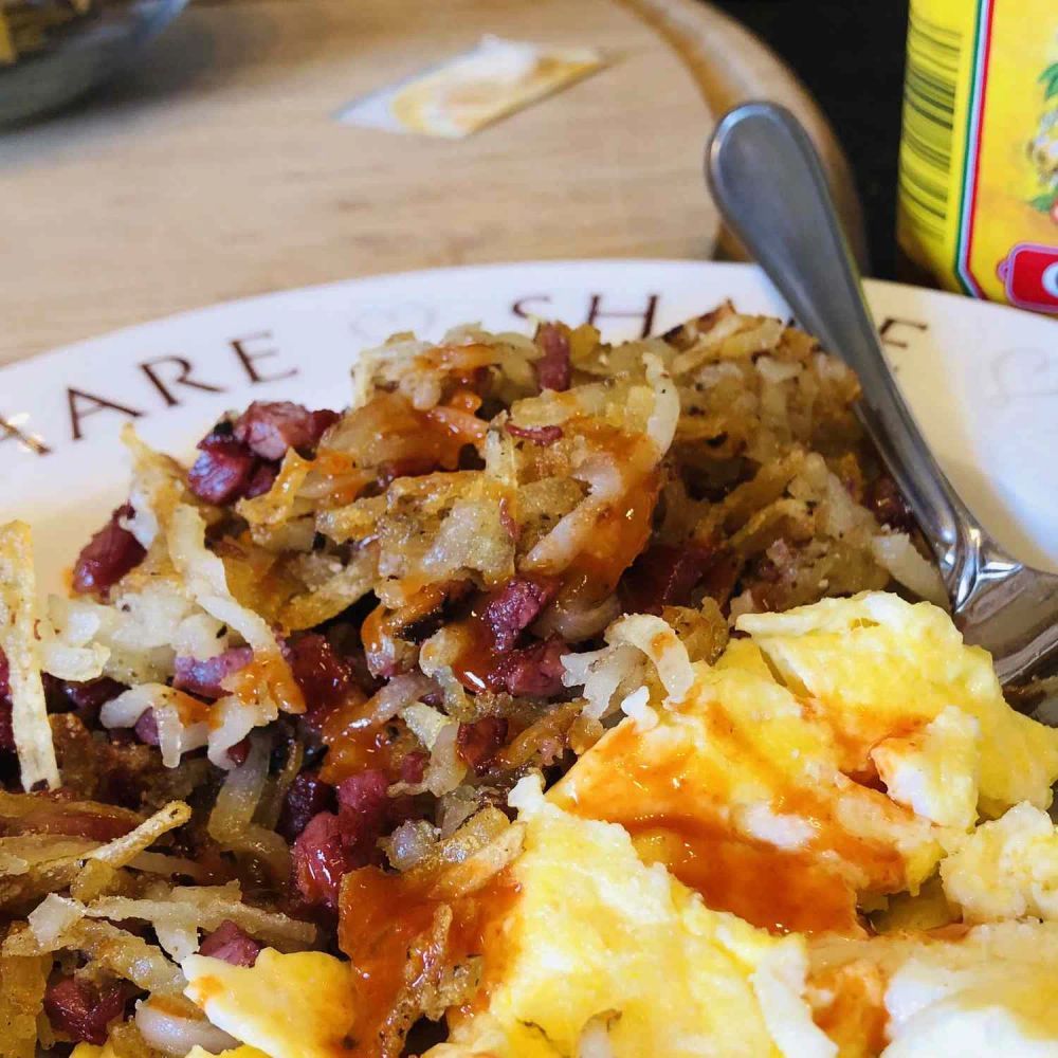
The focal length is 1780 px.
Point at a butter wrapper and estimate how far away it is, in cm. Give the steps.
Pixel: (473, 89)
Edge pixels: (338, 119), (600, 53)
Size in pixels = √((600 - 338)² + (119 - 53)²) = 270 px
Real size ≈ 7.7 cm
Depth = focal length × real size / size in pixels = 1780 × 7.7 / 270 = 50.8 cm
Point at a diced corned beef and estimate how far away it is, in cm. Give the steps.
Pixel: (342, 837)
Edge pixels: (304, 896), (383, 771)
Size in pixels = √((383 - 304)² + (896 - 771)²) = 148 px
Real size ≈ 2.0 cm
Depth = focal length × real size / size in pixels = 1780 × 2.0 / 148 = 24.1 cm
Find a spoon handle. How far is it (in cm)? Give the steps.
Pixel: (833, 302)
Edge pixels: (731, 111), (968, 589)
Size in pixels = √((968 - 731)² + (589 - 111)²) = 534 px
Real size ≈ 9.7 cm
Depth = focal length × real size / size in pixels = 1780 × 9.7 / 534 = 32.3 cm
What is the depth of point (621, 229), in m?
0.417
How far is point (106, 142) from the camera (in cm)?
48.9
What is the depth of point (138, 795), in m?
0.261
